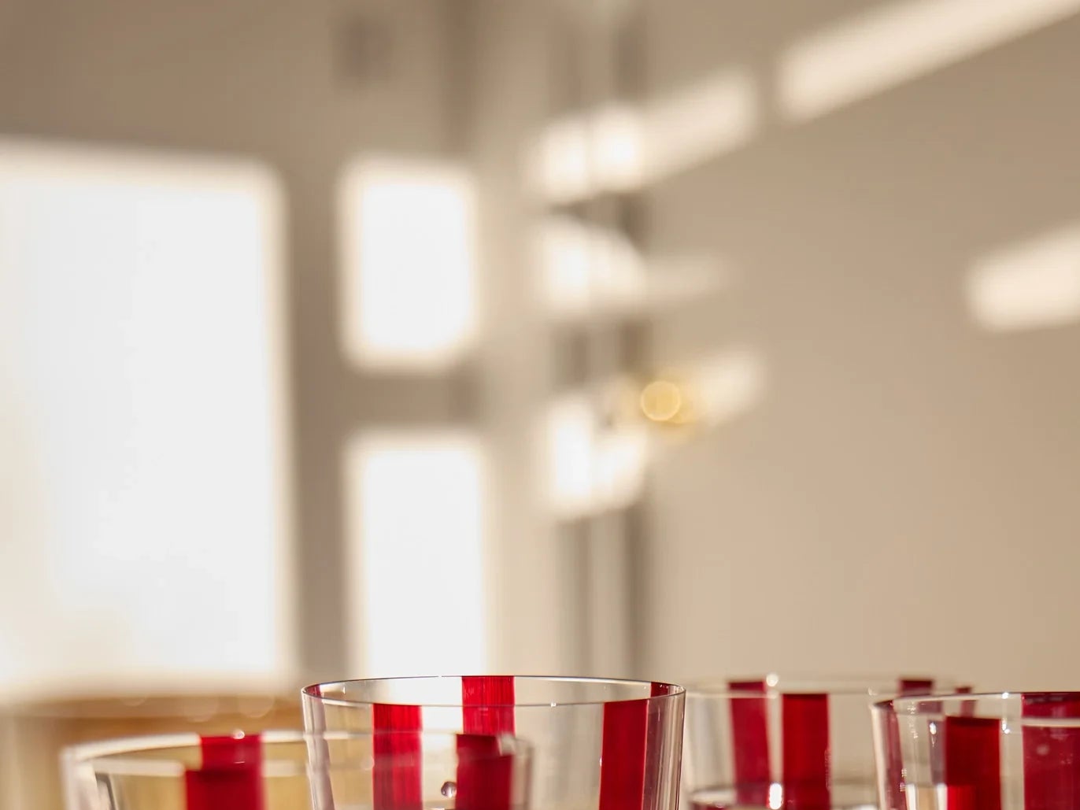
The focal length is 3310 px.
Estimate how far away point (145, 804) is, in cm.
59.6
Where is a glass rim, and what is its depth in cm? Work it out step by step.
Pixel: (168, 741)
Edge pixels: (60, 756), (527, 741)
Apparent size = √((527 − 60)² + (756 − 741)²) = 467 px
True size ≈ 8.6 cm
Depth = focal length × true size ÷ apparent size = 3310 × 8.6 ÷ 467 = 61.0 cm
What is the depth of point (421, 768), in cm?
62.7
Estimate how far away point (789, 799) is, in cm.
82.6
